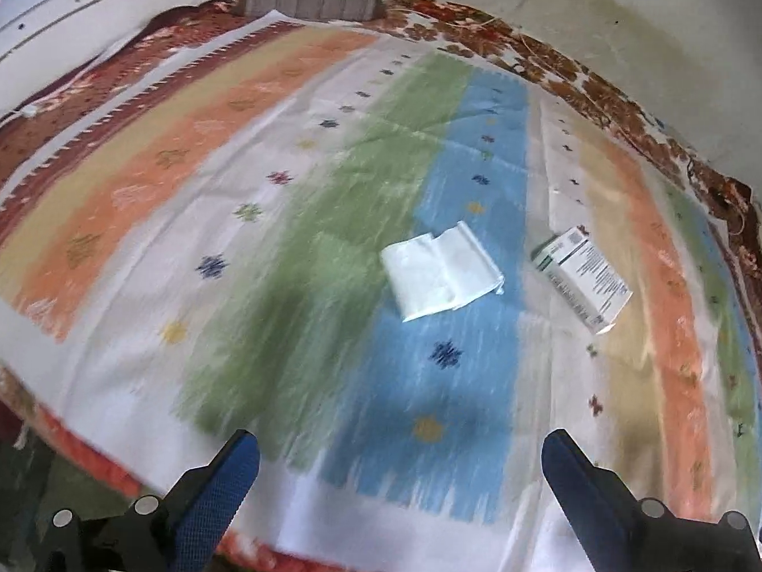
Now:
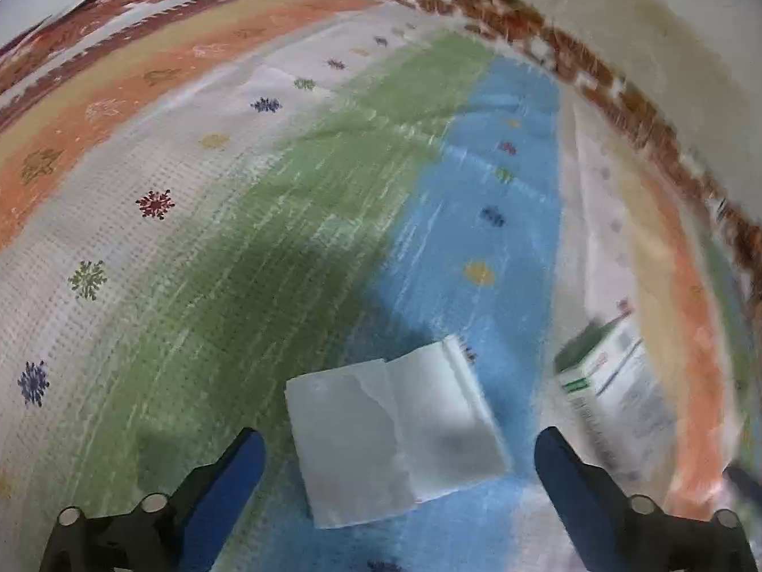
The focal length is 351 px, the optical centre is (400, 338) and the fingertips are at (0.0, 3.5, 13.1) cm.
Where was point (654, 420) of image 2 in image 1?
[611, 286]
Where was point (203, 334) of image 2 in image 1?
[331, 233]
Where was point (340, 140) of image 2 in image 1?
[381, 142]
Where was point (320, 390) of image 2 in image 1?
[401, 250]
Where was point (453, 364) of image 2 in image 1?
[468, 238]
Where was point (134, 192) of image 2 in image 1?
[264, 171]
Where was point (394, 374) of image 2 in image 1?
[438, 242]
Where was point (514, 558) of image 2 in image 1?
[524, 351]
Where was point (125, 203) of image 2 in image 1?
[260, 177]
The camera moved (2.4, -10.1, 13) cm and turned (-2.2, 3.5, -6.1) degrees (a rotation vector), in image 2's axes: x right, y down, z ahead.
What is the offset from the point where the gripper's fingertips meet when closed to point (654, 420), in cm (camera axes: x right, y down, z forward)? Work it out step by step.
In image 1: (611, 286)
Lens distortion: too large to triangulate
Depth: about 19.3 cm
Right of the camera: about 17.8 cm
Down from the camera: about 5.7 cm
Offset = (right, down, depth) - fingertips = (17.8, 5.7, 19.3) - (0.0, 3.5, 13.1) = (17.8, 2.2, 6.2) cm
Between the fingers? no
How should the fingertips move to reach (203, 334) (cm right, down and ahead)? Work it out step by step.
In image 1: (331, 233)
Lens distortion: too large to triangulate
Depth: about 13.8 cm
Right of the camera: about -8.7 cm
Down from the camera: about -0.2 cm
Offset = (right, down, depth) - fingertips = (-8.7, -0.2, 13.8) - (0.0, 3.5, 13.1) = (-8.7, -3.7, 0.7) cm
Between the fingers? no
